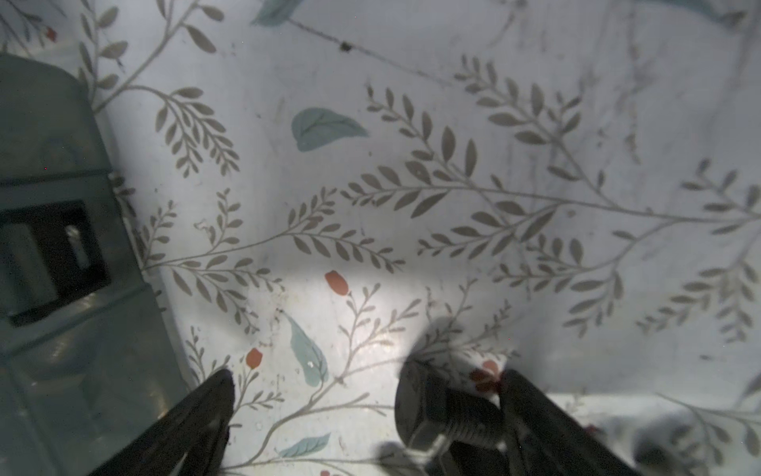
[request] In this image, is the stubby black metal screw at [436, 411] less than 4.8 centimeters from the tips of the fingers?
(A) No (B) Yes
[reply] B
